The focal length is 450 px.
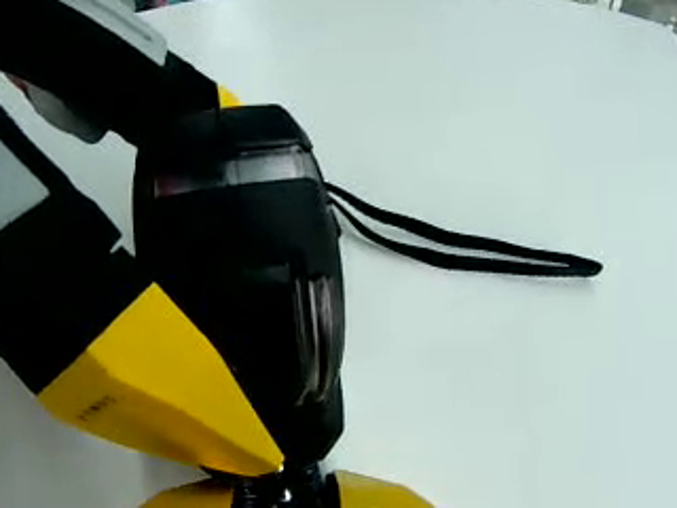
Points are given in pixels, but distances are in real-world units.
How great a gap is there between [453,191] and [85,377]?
18.9cm

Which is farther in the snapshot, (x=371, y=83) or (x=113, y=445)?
(x=371, y=83)

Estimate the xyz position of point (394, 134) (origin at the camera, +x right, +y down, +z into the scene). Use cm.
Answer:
(3.3, -6.8, 24.7)

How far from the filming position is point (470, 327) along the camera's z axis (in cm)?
16.3

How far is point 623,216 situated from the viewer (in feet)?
0.702

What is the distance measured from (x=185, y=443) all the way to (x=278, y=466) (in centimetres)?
2.4

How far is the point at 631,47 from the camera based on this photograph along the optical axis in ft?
1.507

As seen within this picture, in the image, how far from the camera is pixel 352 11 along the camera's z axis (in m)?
0.407

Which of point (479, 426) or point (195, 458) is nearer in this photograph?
point (195, 458)

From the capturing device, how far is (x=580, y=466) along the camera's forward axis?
0.125m

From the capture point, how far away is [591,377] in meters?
0.148

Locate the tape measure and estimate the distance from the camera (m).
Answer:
(238, 274), 0.088 m

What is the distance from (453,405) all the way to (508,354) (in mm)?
31

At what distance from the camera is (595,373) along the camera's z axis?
15.0 cm

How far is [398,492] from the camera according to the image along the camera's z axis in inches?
3.70

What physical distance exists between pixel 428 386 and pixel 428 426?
0.015m

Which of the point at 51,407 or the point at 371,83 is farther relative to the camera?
the point at 371,83

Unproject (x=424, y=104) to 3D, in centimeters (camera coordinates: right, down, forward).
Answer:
(5.7, -9.6, 27.4)
